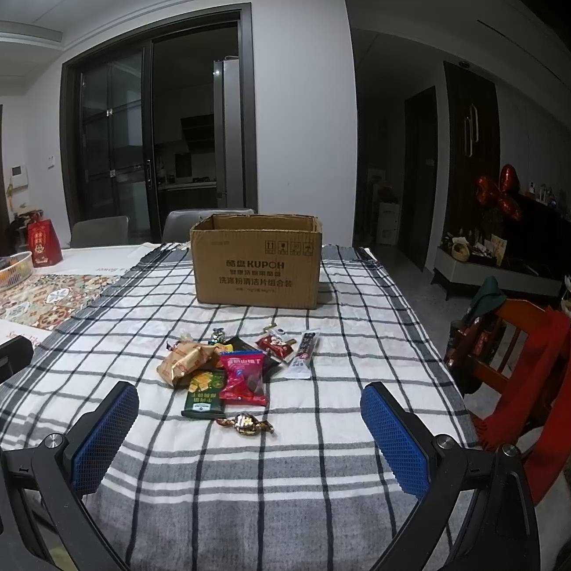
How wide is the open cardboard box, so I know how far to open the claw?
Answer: Best guess: 23.4 centimetres.
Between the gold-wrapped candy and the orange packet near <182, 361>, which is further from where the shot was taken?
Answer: I think the orange packet.
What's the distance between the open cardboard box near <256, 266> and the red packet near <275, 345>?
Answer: approx 15.7 centimetres
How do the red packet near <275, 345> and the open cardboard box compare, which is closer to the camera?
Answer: The red packet, I think.
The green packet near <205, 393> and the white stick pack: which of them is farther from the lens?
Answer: It would be the white stick pack.
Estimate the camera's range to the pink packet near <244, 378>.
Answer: 32.0 centimetres.
